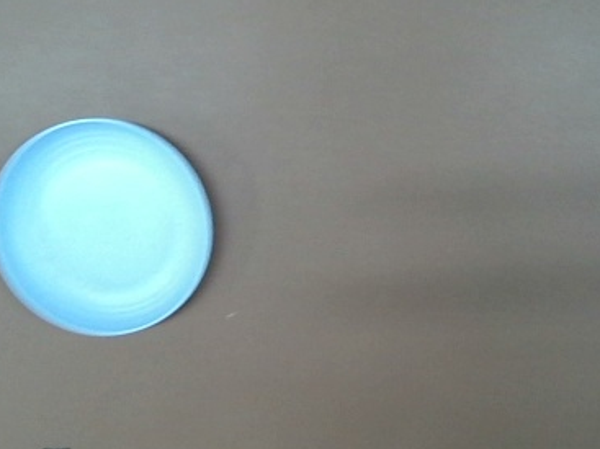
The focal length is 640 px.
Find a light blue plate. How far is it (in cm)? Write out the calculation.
Location: (97, 216)
Edge pixels: (100, 120), (100, 335)
Size in pixels = 335 - 120 = 215 px
Physical size ~ 20.0 cm
Depth = focal length * physical size / size in pixels = 640 * 20.0 / 215 = 59.5 cm
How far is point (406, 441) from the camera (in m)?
0.640
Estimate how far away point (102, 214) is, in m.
0.589
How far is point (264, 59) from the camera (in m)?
0.570
